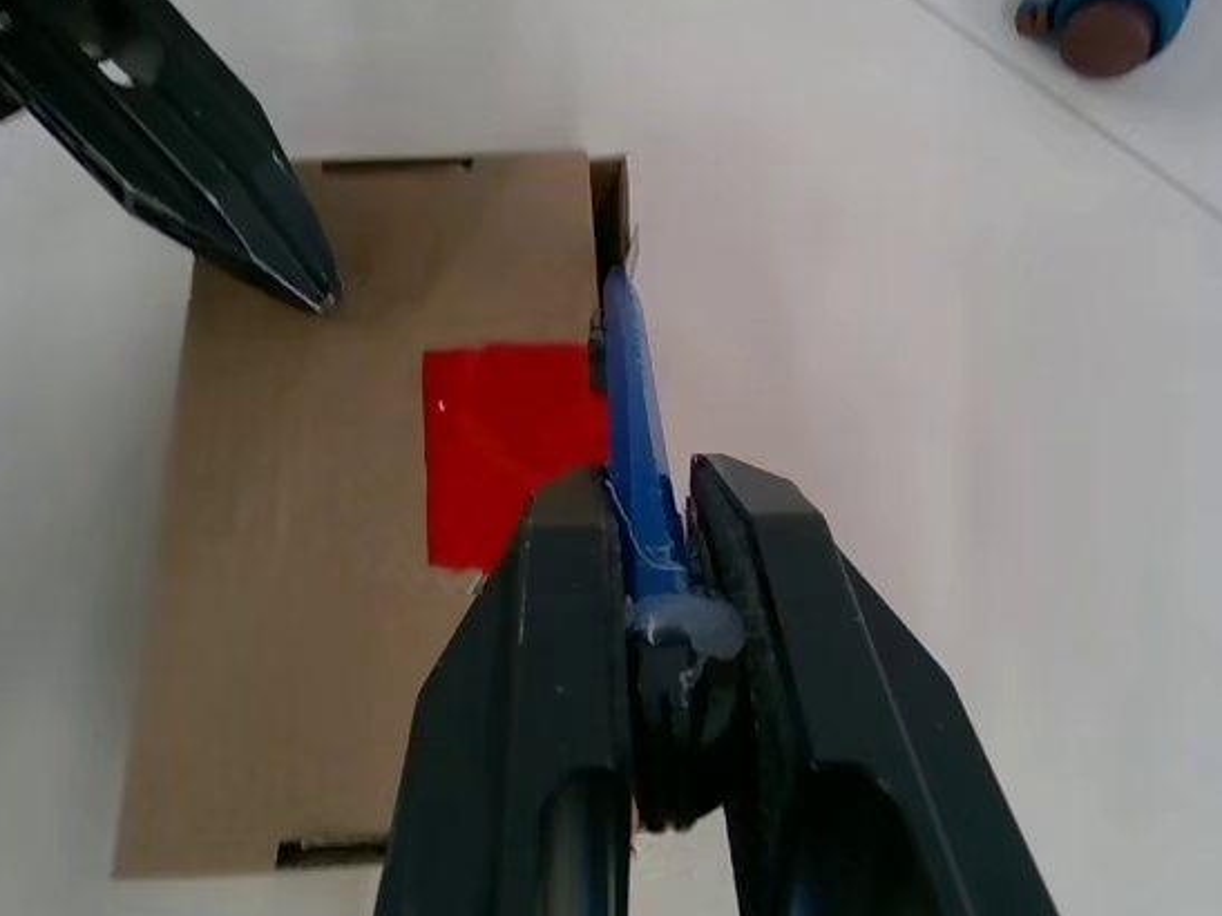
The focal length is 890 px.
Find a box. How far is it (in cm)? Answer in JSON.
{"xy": [304, 615], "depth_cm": 16.5}
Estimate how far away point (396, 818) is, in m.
0.056
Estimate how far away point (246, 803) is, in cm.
15.2
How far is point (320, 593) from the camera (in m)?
0.167
